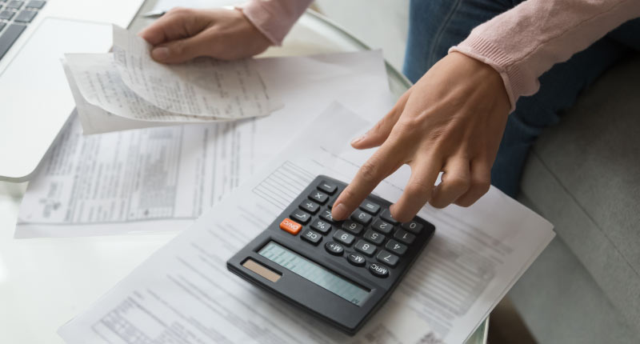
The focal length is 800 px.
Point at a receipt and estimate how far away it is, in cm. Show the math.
Pixel: (192, 82)
Edges: (115, 61), (280, 106)
Size in the image = √((280 − 115)² + (106 − 61)²) = 171 px
Real size ≈ 14.4 cm
Distance from the camera = focal length × real size / size in the image = 800 × 14.4 / 171 = 67.4 cm
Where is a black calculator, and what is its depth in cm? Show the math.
Pixel: (333, 255)
Edges: (227, 263), (426, 244)
Size in the image = √((426 − 227)² + (263 − 244)²) = 200 px
Real size ≈ 13.3 cm
Distance from the camera = focal length × real size / size in the image = 800 × 13.3 / 200 = 53.2 cm
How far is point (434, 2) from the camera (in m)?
0.744
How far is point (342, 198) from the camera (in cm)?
55.0
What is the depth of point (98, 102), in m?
0.616
